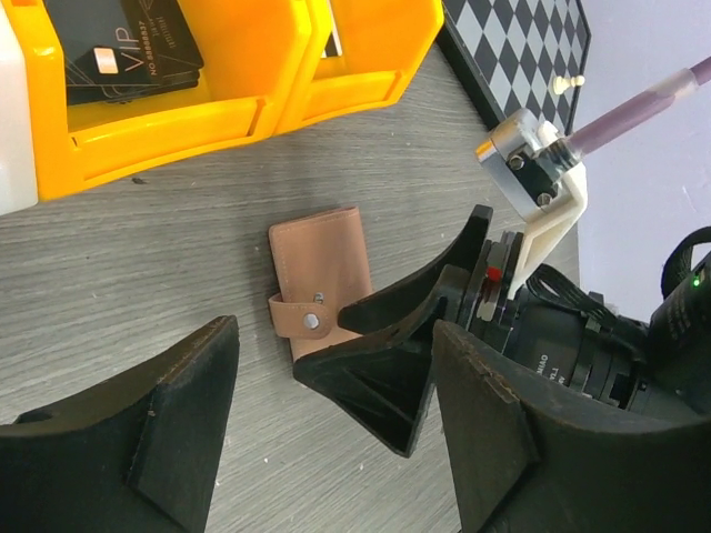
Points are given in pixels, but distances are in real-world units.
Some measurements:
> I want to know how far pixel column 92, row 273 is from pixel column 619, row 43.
about 735 millimeters
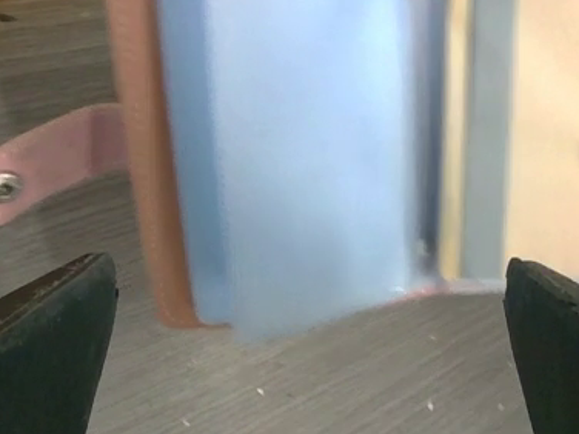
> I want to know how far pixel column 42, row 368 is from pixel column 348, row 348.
about 213 millimeters
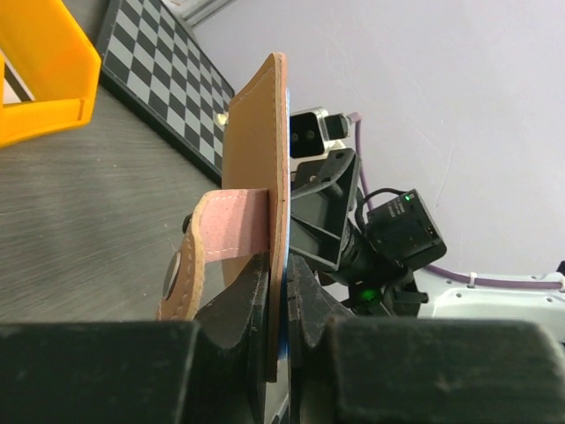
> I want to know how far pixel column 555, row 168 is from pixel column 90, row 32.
about 789 millimeters
